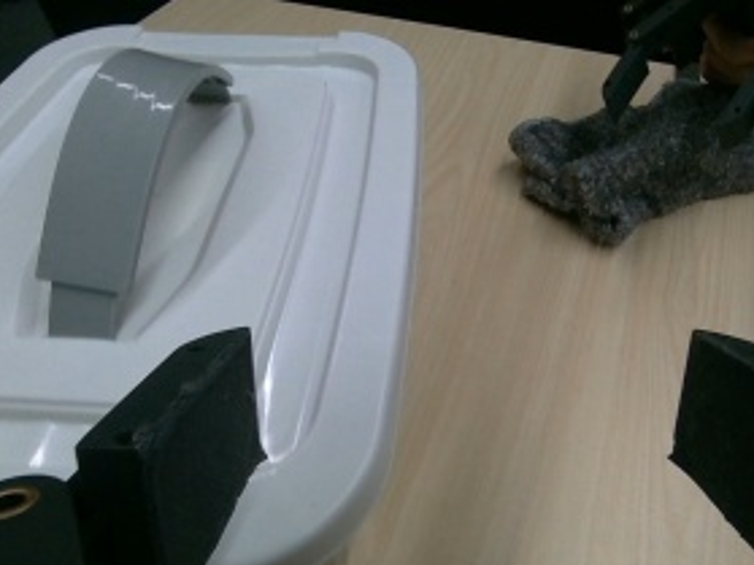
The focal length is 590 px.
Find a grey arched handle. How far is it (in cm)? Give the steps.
Location: (144, 82)
Edges: (49, 318), (173, 60)
Size in pixels = √((173 − 49)² + (318 − 60)²) = 286 px
Physical size ≈ 8.5 cm
Depth = focal length × physical size ÷ size in pixels = 590 × 8.5 ÷ 286 = 17.5 cm
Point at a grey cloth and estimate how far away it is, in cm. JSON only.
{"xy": [620, 171], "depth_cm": 34.9}
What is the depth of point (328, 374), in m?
0.147
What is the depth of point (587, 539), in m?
0.254
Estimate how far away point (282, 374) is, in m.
0.153
